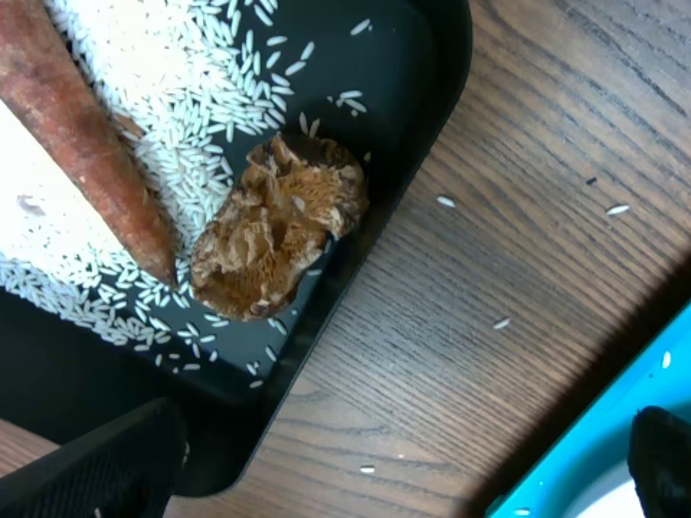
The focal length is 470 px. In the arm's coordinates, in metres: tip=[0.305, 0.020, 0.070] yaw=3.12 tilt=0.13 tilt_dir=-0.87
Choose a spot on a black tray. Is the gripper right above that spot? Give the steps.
Black tray: at (35, 369)
Going straight down, the gripper lands at: (425, 278)
Offset right in the picture: about -0.144 m
Offset up in the picture: about -0.035 m
Picture right, in the arm's axes = (cos(yaw), sin(yaw)) = (cos(3.12), sin(3.12)) = (-1.000, 0.022)
Picture up, in the arm's axes = (-sin(yaw), cos(yaw)) = (-0.022, -1.000)
Move = offset right * picture right + offset up * picture up = -0.144 * (-1.000, 0.022) + (-0.035) * (-0.022, -1.000) = (0.145, 0.032) m
Goal = tip + move = (0.305, 0.020) + (0.145, 0.032) = (0.450, 0.052) m
Distance to move = sqrt(0.145^2 + 0.032^2) = 0.148 m
Lined up (within 0.02 m)? 0.148 >= 0.02, so no
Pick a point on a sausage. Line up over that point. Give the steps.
Sausage: at (2, 35)
Going straight down, the gripper lands at: (425, 278)
Offset right in the picture: about -0.116 m
Offset up in the picture: about 0.078 m
Picture right, in the arm's axes = (cos(yaw), sin(yaw)) = (cos(3.12), sin(3.12)) = (-1.000, 0.022)
Picture up, in the arm's axes = (-sin(yaw), cos(yaw)) = (-0.022, -1.000)
Move = offset right * picture right + offset up * picture up = -0.116 * (-1.000, 0.022) + 0.078 * (-0.022, -1.000) = (0.114, -0.081) m
Goal = tip + move = (0.305, 0.020) + (0.114, -0.081) = (0.419, -0.061) m
Distance to move = sqrt(0.114^2 + (-0.081)^2) = 0.140 m
Lined up before the move (within 0.02 m)? 0.140 >= 0.02, so no
